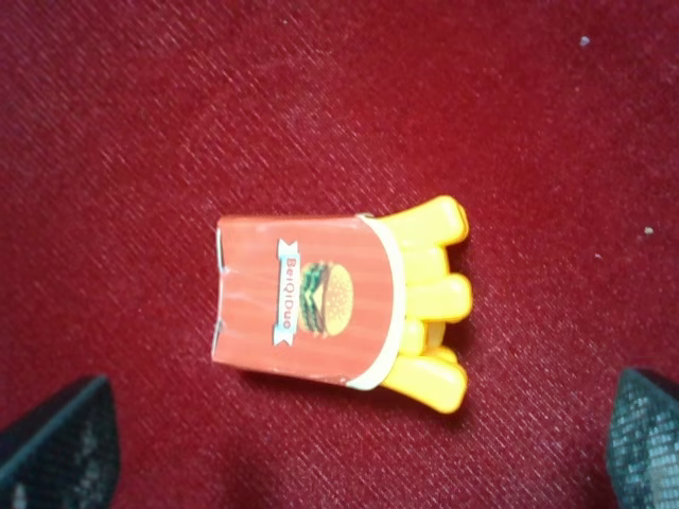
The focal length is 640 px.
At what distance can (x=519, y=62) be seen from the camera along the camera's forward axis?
0.181m

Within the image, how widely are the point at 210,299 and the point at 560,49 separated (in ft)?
0.399

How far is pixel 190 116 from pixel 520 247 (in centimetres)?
10.2

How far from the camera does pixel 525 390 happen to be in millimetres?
184

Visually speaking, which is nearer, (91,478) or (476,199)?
(91,478)

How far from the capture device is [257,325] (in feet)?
0.526

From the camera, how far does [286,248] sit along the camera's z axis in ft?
0.521

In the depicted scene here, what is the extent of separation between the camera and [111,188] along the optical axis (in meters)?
0.191

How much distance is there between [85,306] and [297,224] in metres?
0.077

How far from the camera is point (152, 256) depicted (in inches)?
7.52

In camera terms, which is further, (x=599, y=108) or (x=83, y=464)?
(x=599, y=108)

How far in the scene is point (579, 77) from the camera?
0.180 metres

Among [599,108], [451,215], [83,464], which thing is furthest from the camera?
[599,108]

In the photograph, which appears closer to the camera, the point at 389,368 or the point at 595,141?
the point at 389,368

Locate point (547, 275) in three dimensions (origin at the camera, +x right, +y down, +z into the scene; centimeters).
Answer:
(5.8, 0.5, 18.2)

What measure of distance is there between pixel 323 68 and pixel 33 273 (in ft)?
0.344

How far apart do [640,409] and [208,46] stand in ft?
0.483

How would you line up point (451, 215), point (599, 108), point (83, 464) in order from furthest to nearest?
point (599, 108) → point (451, 215) → point (83, 464)

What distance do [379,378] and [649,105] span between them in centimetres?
10.6

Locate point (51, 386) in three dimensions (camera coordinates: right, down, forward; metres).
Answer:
(-0.087, 0.039, 0.195)

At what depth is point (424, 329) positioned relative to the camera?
0.155 metres

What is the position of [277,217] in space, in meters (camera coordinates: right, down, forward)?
(-0.016, -0.010, 0.162)

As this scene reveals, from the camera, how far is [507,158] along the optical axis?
0.598 ft
